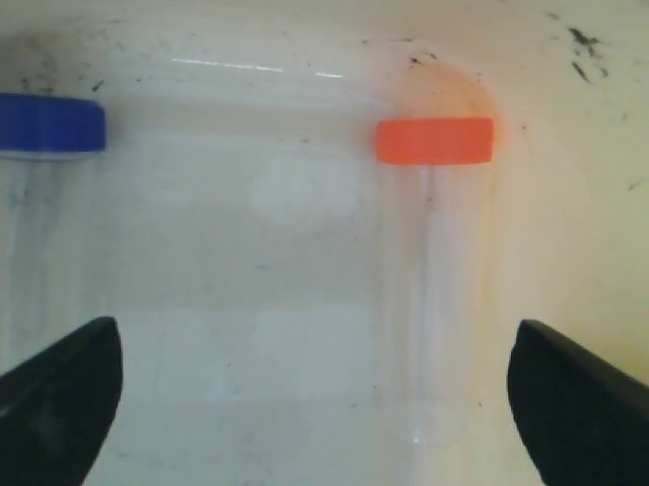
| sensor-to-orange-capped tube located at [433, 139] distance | 6.0 inches |
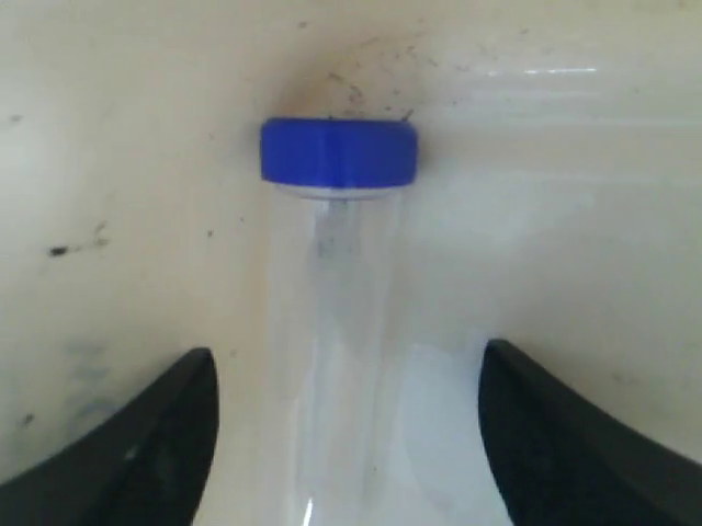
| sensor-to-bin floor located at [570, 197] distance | 4.4 inches |
